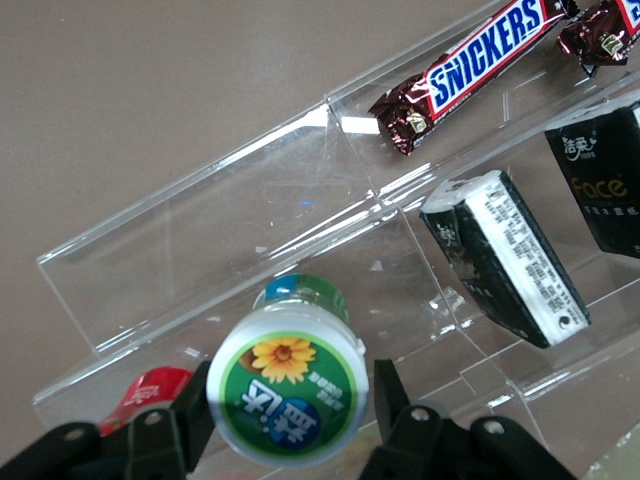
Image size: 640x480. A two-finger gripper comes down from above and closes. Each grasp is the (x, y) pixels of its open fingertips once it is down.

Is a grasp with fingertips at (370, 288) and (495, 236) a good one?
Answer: No

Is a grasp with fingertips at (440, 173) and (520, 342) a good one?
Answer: Yes

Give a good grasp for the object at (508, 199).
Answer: [[459, 164], [518, 342]]

